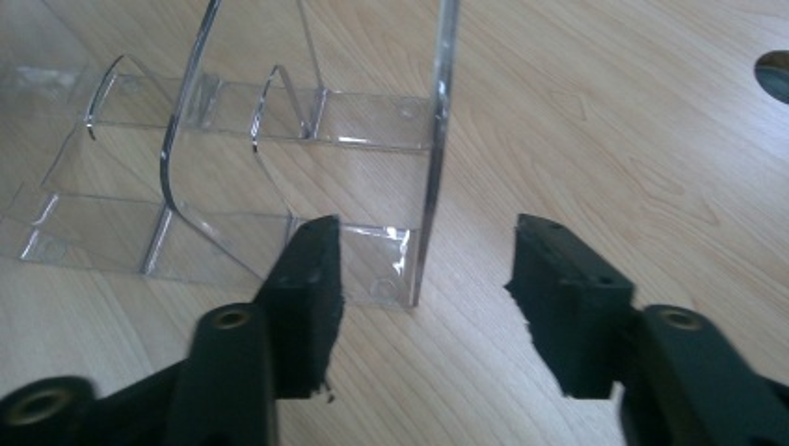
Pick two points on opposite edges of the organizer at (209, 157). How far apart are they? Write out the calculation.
Actual span ~ 26.7 cm
Opposite edges: (63, 108), (441, 156)
Span in the image = sqrt((441 - 63)**2 + (156 - 108)**2) = 381 px
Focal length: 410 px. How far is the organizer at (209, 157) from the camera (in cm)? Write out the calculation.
Distance = focal length * actual span / span in the image = 410 * 26.7 / 381 = 28.7 cm
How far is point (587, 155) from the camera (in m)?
0.26
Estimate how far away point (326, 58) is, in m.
0.29
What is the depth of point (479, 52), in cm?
29.0
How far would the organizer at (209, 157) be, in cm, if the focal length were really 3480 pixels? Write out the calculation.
Distance = focal length * actual span / span in the image = 3480 * 26.7 / 381 = 243.9 cm
